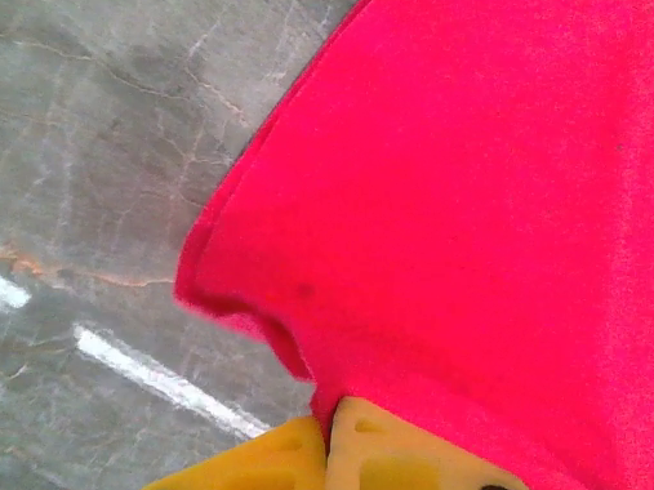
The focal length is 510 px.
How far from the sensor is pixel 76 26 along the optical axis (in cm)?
15.7

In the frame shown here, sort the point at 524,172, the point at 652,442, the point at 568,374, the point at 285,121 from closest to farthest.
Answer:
the point at 285,121, the point at 524,172, the point at 568,374, the point at 652,442

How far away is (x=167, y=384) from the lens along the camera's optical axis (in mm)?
201

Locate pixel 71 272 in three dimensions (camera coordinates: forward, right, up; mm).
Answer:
(177, -90, -10)

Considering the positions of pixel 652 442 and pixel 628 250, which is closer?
pixel 628 250

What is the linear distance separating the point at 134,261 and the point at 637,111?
0.218m

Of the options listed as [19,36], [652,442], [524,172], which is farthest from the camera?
[652,442]

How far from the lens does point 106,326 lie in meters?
0.187

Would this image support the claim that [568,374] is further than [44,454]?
Yes

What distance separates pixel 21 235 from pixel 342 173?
0.115 meters

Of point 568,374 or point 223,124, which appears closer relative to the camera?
point 223,124

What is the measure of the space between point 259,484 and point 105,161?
13.4 cm

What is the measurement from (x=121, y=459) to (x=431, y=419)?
13.4 centimetres

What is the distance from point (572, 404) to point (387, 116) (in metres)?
0.167

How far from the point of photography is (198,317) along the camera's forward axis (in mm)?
197

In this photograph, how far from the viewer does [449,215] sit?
21.1cm

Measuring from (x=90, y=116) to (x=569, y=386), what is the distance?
0.775ft

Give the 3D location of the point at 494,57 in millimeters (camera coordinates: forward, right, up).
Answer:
(200, 66, 74)

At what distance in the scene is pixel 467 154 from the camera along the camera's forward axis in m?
0.207

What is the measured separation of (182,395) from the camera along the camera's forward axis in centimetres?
20.4

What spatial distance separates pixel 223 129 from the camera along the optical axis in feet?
0.588

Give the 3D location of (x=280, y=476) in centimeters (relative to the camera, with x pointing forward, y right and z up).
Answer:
(7.1, -0.7, -3.3)

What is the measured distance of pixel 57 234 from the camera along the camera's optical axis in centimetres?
17.2
